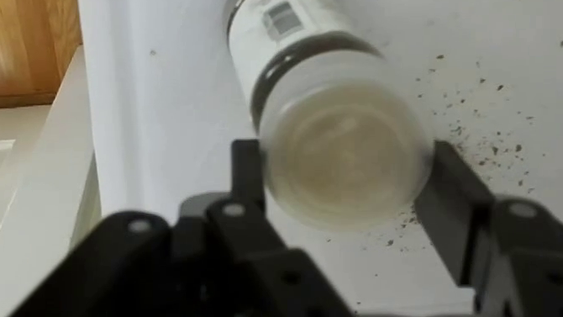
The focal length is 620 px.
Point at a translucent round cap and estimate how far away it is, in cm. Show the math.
Location: (344, 140)
Endpoints: (292, 68), (383, 220)
Span in pixels = √((383 - 292)² + (220 - 68)²) = 177 px
Physical span ≈ 4.7 cm
Distance = focal length · physical span / span in pixels = 620 · 4.7 / 177 = 16.5 cm
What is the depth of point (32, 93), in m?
1.330
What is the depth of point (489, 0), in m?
0.263
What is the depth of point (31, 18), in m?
1.251
